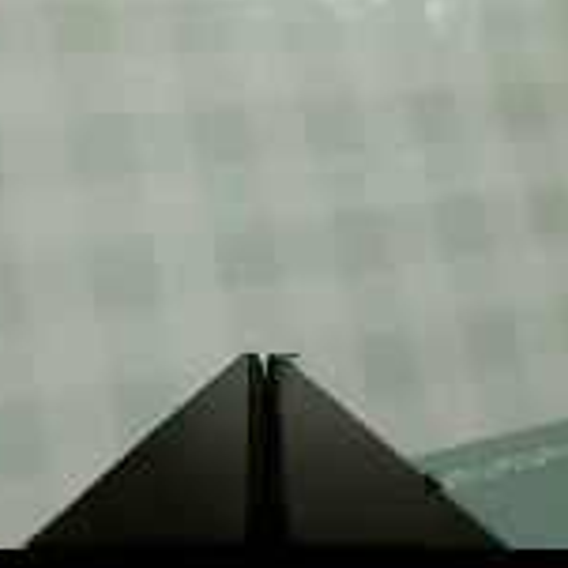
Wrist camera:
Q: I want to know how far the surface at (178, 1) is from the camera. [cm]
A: 57.3 cm
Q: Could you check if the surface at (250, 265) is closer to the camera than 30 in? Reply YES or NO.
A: YES
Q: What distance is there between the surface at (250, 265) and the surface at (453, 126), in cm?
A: 18.5 cm
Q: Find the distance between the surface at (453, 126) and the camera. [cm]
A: 62.0 cm
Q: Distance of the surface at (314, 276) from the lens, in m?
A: 0.557 m
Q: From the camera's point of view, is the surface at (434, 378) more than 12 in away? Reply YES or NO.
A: YES
